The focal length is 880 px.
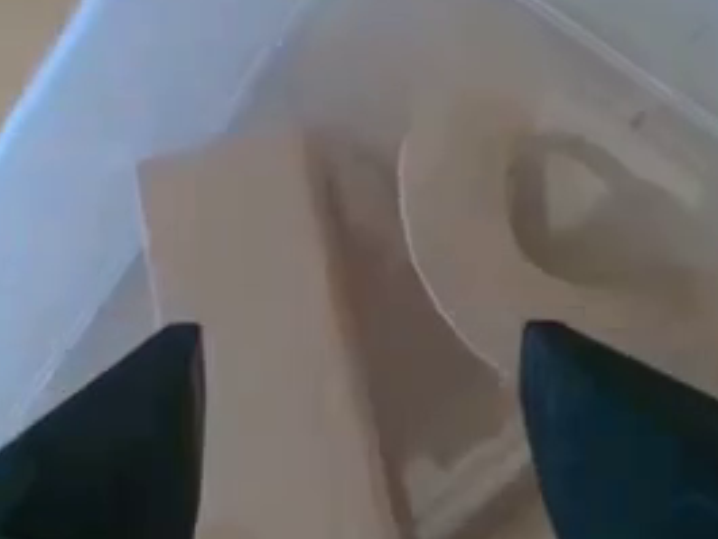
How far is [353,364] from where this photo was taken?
0.139 meters

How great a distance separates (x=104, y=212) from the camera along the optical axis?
15.7cm

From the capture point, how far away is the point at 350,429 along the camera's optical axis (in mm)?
136

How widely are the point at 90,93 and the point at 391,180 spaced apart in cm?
5.7

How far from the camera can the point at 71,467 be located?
68 millimetres

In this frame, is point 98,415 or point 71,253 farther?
point 71,253

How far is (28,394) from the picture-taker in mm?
163

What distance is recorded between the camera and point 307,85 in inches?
5.99

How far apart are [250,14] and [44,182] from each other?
4.9 centimetres

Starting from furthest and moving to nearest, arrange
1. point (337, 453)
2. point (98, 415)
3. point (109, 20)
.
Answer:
point (109, 20), point (337, 453), point (98, 415)

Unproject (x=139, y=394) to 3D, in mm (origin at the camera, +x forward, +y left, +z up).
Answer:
(84, 21, -12)

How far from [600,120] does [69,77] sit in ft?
0.309

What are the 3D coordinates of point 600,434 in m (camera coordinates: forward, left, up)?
(0.089, -0.023, -0.016)

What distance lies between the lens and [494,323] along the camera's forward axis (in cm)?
14.5

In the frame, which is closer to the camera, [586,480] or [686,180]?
[586,480]

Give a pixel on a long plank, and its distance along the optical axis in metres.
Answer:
[269, 418], 0.136 metres

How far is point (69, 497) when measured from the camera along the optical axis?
2.52 inches

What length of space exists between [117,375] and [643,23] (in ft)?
0.343
